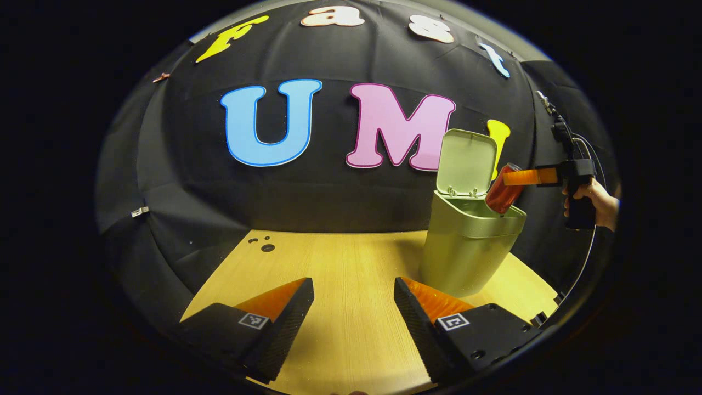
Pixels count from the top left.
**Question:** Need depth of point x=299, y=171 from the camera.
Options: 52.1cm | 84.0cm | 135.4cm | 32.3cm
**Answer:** 52.1cm

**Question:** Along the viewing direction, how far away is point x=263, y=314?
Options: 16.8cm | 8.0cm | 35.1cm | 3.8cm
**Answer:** 8.0cm

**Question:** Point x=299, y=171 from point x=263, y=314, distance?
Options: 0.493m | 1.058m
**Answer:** 0.493m

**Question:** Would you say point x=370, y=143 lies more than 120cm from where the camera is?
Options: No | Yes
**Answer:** No

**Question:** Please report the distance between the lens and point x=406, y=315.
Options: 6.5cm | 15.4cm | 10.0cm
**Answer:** 10.0cm

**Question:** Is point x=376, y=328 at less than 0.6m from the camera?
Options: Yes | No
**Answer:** Yes

